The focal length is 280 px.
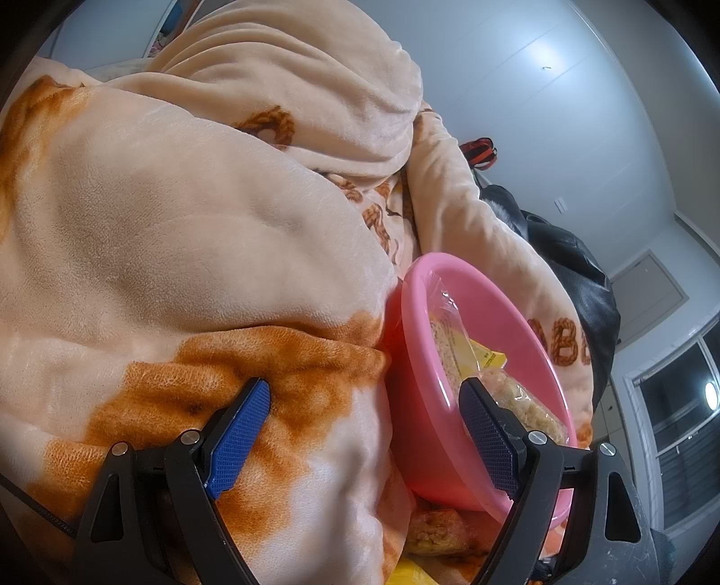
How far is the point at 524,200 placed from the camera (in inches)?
76.34

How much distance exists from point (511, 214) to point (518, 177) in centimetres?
172.4

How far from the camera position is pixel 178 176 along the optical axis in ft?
0.258

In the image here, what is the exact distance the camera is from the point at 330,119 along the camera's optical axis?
199 millimetres

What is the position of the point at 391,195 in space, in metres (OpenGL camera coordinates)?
(0.048, 0.174, -0.428)

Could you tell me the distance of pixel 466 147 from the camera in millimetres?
1678

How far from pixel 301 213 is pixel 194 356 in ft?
0.254

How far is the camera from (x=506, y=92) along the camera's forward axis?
142.1 centimetres

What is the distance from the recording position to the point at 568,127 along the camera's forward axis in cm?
140.9

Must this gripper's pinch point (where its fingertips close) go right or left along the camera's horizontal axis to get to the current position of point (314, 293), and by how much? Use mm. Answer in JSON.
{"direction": "left", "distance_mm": 21}

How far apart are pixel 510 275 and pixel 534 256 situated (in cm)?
8.1

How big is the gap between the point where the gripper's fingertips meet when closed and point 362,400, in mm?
16

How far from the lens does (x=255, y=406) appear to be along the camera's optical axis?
8.8 centimetres

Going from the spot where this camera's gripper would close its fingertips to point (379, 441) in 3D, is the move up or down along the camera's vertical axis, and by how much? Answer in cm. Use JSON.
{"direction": "down", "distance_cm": 4.5}

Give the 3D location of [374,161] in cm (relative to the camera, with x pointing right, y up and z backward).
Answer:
(1.4, 16.9, -30.2)

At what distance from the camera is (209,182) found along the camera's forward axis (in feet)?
0.290

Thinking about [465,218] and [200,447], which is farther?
[465,218]

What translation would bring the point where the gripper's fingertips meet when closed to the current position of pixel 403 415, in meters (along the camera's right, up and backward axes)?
(0.028, -0.044, -0.047)

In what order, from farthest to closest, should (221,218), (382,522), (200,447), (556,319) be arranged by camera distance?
(556,319) > (382,522) > (221,218) > (200,447)

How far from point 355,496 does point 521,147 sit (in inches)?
94.77

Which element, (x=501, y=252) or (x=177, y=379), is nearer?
(x=177, y=379)

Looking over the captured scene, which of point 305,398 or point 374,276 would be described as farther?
point 374,276

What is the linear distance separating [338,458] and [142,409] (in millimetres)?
83

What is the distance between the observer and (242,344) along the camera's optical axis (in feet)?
0.327

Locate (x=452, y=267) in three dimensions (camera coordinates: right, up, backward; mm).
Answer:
(98, 36, -289)

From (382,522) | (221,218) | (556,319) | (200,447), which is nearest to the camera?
(200,447)

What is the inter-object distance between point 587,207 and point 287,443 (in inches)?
110.39
